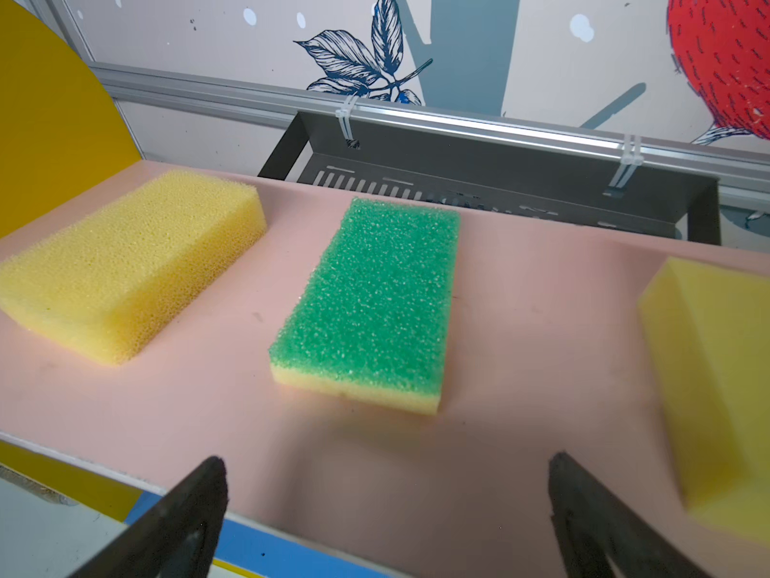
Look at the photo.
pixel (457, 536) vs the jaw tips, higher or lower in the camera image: lower
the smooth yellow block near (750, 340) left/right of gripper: right
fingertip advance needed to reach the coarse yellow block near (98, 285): 63 millimetres
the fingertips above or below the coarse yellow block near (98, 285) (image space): below
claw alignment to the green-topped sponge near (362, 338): left: 9 millimetres, then up: 11 millimetres
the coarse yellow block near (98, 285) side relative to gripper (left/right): left
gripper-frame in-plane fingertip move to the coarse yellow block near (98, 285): left: 122 millimetres, then up: 25 millimetres
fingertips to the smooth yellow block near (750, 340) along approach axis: 35 millimetres
